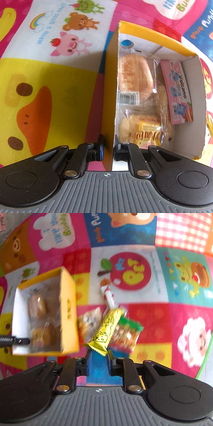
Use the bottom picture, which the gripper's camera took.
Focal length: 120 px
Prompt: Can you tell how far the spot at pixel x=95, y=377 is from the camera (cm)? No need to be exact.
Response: 26 cm

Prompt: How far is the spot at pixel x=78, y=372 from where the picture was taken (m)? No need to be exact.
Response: 0.09 m

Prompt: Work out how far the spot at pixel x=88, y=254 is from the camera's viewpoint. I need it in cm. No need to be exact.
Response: 34 cm

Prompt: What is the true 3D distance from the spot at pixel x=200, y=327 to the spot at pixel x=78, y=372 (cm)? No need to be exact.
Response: 31 cm

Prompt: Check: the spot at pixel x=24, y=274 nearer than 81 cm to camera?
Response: yes

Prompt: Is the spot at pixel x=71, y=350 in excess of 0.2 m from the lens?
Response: yes

